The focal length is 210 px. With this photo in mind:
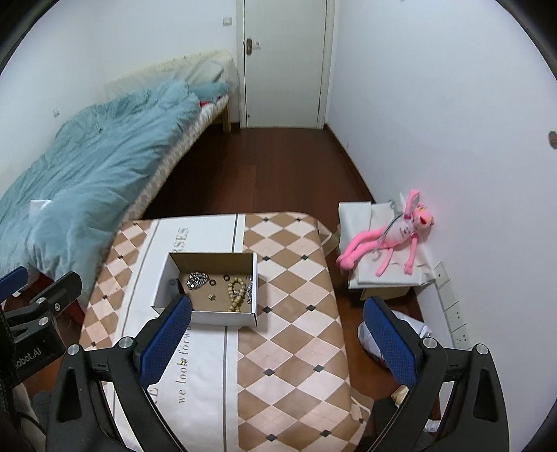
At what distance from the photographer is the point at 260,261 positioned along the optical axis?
45.9 centimetres

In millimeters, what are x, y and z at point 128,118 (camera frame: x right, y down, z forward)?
(-1083, -866, 1112)

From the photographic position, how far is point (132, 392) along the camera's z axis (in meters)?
0.04

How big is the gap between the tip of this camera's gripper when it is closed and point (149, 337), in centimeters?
8.0

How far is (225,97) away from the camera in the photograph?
1.55 meters

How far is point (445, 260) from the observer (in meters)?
0.60

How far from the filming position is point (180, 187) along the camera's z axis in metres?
1.40

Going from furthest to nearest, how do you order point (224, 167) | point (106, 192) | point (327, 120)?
point (327, 120), point (224, 167), point (106, 192)

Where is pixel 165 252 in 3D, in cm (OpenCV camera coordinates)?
(-26.8, 3.9, 46.6)

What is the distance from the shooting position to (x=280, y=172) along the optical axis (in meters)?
1.53

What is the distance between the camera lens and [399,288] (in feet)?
2.40

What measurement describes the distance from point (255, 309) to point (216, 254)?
13.2cm

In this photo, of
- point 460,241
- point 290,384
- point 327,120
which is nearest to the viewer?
point 290,384

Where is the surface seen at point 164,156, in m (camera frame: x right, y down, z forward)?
(-0.478, -0.341, 0.774)

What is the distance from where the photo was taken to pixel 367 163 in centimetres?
126.4

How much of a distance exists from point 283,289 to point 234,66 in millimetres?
2084

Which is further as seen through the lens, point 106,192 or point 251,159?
point 251,159

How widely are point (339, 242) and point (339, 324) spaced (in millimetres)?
565

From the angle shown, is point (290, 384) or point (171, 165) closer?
point (290, 384)

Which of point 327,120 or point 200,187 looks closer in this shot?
point 200,187

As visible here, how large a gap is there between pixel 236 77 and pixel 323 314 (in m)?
2.15

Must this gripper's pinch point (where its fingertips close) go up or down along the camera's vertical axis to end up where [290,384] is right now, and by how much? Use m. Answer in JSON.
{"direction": "down", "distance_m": 0.206}

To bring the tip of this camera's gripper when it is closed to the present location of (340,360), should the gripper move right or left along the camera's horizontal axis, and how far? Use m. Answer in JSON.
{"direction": "right", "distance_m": 0.107}

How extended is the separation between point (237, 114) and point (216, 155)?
70.5cm

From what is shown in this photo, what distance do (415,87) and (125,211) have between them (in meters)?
1.21

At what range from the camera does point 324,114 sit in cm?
204.5

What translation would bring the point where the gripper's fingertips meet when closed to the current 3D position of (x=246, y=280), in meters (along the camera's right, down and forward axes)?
(-0.062, 0.052, 0.295)
